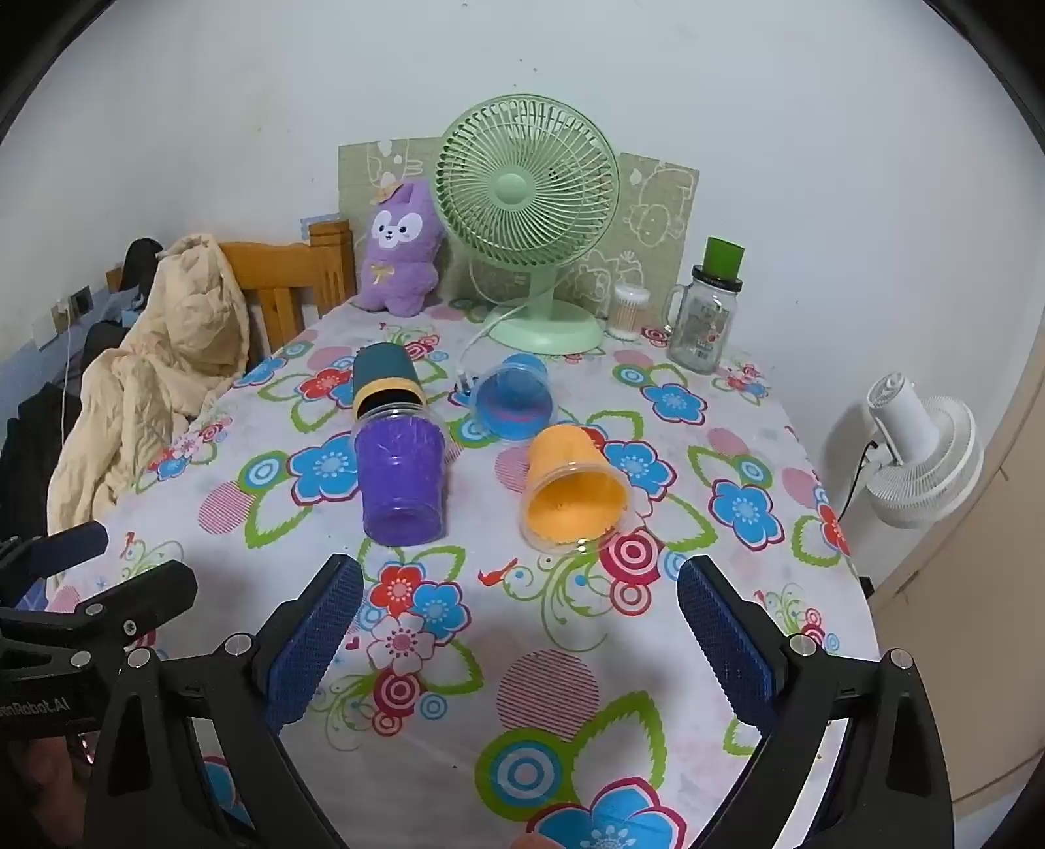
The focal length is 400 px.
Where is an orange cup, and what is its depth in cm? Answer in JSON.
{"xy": [575, 499], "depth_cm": 28.9}
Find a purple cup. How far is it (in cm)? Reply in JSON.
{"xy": [400, 443], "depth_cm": 26.0}
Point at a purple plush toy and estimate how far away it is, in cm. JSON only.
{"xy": [397, 278], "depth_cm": 55.1}
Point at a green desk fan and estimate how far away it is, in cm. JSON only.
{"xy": [528, 184], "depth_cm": 35.0}
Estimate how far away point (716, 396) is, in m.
0.477
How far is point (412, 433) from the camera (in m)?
0.266
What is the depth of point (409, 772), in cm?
15.5
